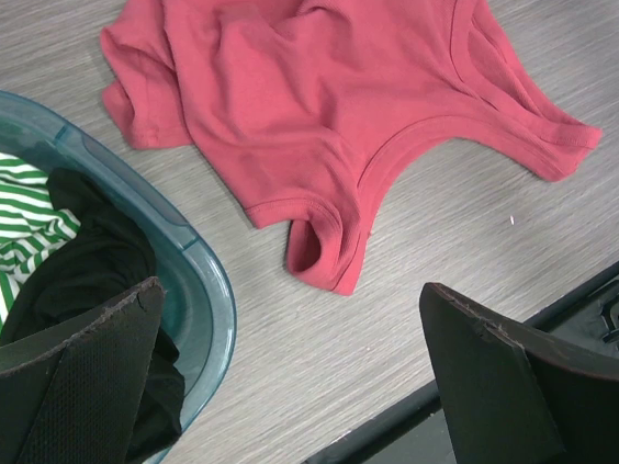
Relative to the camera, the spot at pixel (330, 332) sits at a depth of 38 centimetres.
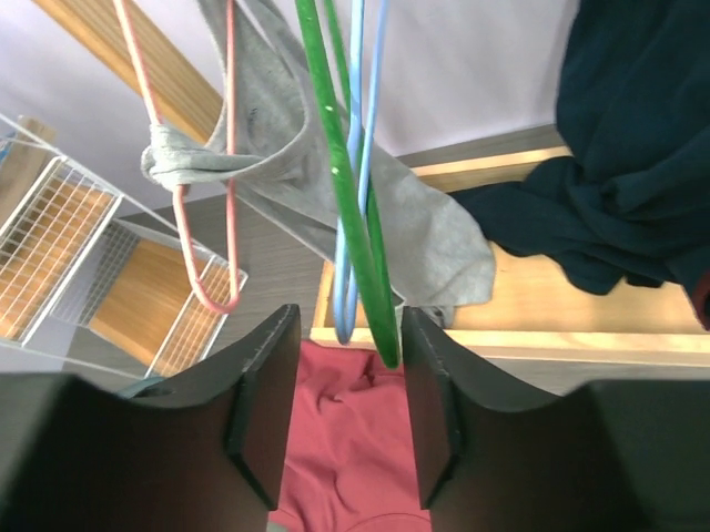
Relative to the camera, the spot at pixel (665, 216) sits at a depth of 33 centimetres.
